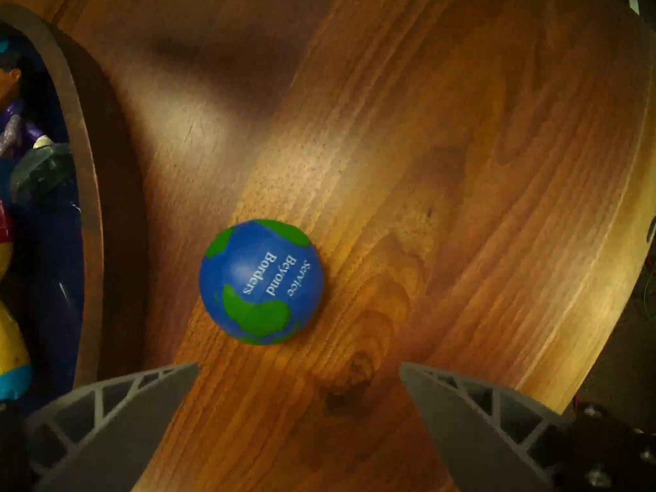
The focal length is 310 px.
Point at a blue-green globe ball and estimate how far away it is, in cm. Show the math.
Location: (261, 274)
Endpoints: (249, 220), (273, 343)
Apparent size = sqrt((273 - 249)^2 + (343 - 220)^2) = 125 px
Actual size ≈ 6.0 cm
Distance from the camera = focal length * actual size / apparent size = 310 * 6.0 / 125 = 14.9 cm
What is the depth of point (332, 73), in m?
0.179
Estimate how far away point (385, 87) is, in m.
0.177
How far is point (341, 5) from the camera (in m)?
0.172
